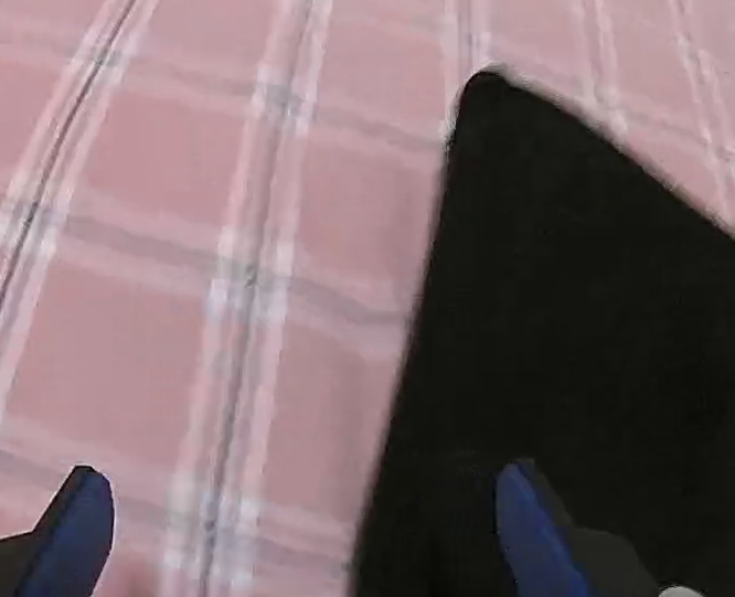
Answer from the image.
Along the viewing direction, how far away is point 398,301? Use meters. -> 0.269 meters.
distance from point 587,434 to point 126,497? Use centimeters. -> 16.2 centimeters.
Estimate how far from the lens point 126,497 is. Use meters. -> 0.199 meters.
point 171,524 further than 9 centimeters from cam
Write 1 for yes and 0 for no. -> 1
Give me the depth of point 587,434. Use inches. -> 9.3 inches.
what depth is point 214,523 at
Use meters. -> 0.203 meters.
